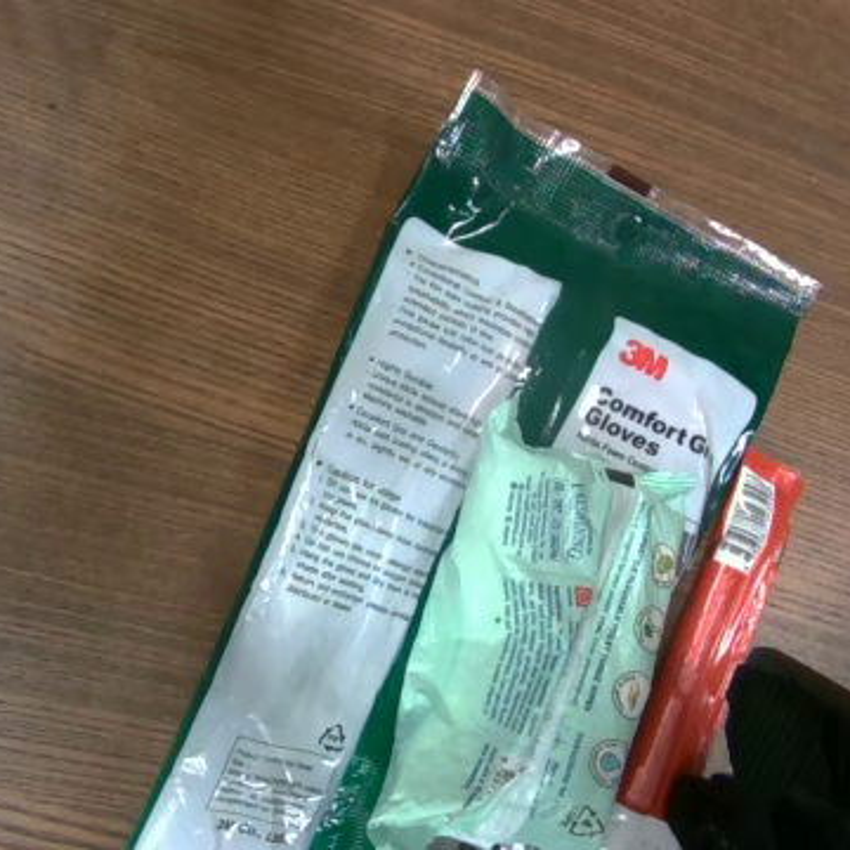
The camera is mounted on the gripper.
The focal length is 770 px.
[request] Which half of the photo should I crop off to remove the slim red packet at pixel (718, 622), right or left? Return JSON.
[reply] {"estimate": "right"}
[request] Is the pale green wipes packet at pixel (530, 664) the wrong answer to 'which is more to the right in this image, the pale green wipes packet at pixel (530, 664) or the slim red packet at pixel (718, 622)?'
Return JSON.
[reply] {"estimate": "yes"}
